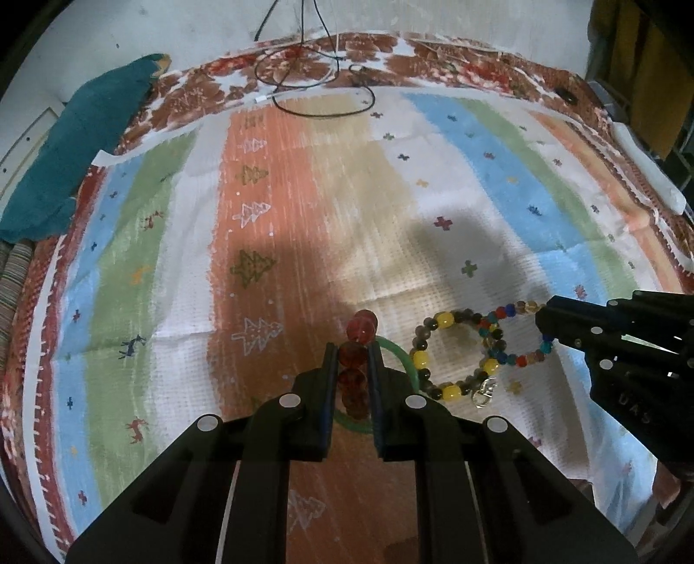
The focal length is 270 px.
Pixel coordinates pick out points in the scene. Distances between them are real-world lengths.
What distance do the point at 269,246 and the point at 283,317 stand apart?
7.3 cm

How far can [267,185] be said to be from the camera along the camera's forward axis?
0.275 m

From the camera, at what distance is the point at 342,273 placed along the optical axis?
0.738 feet

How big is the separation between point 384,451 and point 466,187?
11.69 inches

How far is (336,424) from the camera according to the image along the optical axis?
16.6cm

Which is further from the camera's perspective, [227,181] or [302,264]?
[227,181]

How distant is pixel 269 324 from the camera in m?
0.200

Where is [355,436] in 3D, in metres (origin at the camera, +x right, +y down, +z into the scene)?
(0.002, 0.103, 0.163)

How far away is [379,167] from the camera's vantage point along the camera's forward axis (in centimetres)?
29.0

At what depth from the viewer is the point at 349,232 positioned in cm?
24.5

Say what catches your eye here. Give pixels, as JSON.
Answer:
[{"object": "red bead bracelet", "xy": [357, 347]}]

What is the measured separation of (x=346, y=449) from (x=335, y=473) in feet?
0.063

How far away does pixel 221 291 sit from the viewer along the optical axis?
0.212 m

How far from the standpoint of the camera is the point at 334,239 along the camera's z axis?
241 millimetres

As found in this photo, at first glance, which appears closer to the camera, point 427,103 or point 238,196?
point 238,196

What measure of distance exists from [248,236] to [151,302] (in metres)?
0.119

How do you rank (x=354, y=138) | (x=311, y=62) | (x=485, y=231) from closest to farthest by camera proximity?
(x=485, y=231)
(x=354, y=138)
(x=311, y=62)

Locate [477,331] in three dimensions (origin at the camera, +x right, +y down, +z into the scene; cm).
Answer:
(10.3, 3.7, 20.0)
